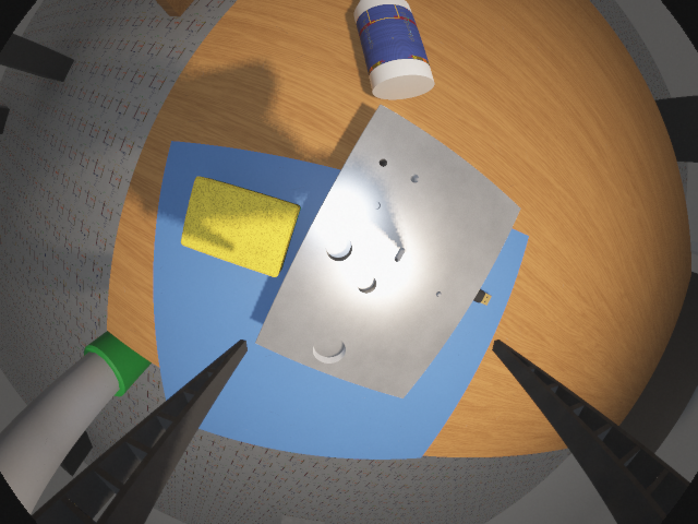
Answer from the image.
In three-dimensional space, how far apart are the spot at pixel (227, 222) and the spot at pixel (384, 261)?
5 inches

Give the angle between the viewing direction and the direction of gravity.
14°

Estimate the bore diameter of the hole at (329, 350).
1 inch

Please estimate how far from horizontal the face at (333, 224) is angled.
0°

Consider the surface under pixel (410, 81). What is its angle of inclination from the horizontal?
90°

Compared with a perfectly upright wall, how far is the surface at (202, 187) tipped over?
90°

